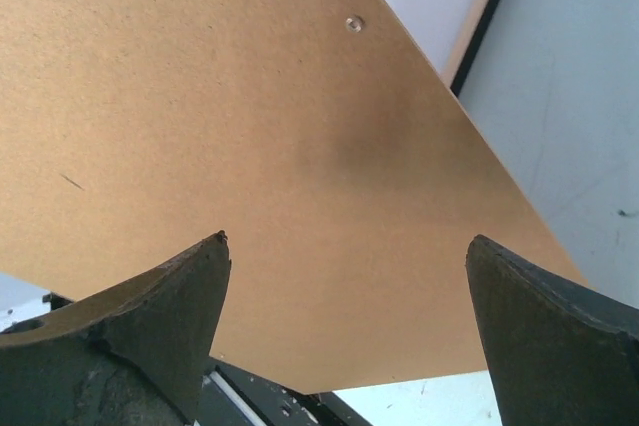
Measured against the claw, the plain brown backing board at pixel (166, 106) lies left.
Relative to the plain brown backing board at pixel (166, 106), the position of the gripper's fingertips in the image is lower.
